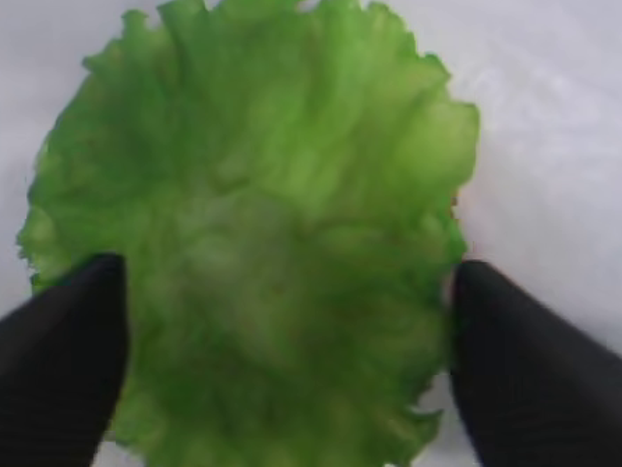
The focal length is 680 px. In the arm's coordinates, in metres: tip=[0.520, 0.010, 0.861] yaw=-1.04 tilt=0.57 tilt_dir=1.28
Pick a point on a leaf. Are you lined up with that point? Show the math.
Leaf: at (254, 204)
Going straight down, the gripper lands at: (337, 275)
Offset right in the picture ≈ -0.020 m
Offset up in the picture ≈ 0.014 m
Picture right, in the arm's axes = (cos(yaw), sin(yaw)) = (cos(-1.04), sin(-1.04)) = (0.506, -0.862)
Picture up, in the arm's axes = (-sin(yaw), cos(yaw)) = (0.862, 0.506)
Move = offset right · picture right + offset up · picture up = -0.020 · (0.506, -0.862) + 0.014 · (0.862, 0.506) = (0.002, 0.024) m
New position = tip + move = (0.520, 0.010) + (0.002, 0.024) = (0.522, 0.034) m
Distance to move = √(0.002² + 0.024²) = 0.024 m
Lined up (within 0.02 m)? 0.024 ≥ 0.02, so no
